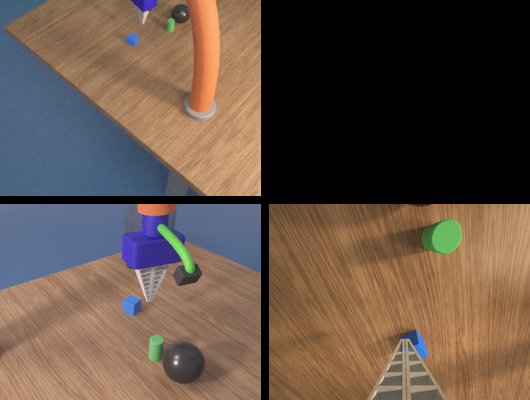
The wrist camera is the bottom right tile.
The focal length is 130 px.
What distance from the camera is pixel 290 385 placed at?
24.8 cm

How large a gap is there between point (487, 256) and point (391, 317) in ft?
0.457

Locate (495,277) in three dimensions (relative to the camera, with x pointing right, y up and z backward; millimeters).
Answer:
(117, 31, -155)

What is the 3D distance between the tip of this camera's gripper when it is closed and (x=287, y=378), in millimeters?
265

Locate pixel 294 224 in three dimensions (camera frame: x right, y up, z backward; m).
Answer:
(-0.107, 0.079, -0.128)

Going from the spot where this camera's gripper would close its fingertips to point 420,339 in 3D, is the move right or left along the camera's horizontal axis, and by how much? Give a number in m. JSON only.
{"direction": "right", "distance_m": 0.024}

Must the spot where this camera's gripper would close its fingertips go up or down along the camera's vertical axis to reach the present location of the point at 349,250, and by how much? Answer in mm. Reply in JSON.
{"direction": "up", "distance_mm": 97}

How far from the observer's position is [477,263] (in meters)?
0.148

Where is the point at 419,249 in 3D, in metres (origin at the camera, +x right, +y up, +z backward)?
(0.022, 0.058, -0.140)

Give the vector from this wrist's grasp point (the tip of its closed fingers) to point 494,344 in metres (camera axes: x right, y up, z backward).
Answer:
(0.148, -0.028, -0.075)

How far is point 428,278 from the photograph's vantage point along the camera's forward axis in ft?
0.508

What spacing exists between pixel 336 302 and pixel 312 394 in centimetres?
23.6

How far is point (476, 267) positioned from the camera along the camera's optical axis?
14.9cm

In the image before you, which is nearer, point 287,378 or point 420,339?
point 420,339

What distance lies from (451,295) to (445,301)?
1.1 cm

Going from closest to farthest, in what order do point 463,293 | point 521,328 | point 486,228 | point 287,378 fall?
1. point 486,228
2. point 463,293
3. point 521,328
4. point 287,378

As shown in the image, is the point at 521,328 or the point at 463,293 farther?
the point at 521,328

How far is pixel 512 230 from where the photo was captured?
0.436 feet

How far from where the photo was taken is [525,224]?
0.130 meters

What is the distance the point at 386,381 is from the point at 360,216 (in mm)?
152

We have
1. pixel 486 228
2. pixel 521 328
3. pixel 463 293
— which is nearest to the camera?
pixel 486 228

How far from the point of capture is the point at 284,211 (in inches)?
4.85

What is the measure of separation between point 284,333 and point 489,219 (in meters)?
0.301

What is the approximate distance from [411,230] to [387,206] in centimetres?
3.2

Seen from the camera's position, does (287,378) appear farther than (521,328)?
Yes

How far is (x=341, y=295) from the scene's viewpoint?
0.163m

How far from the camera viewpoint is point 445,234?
9.5 cm
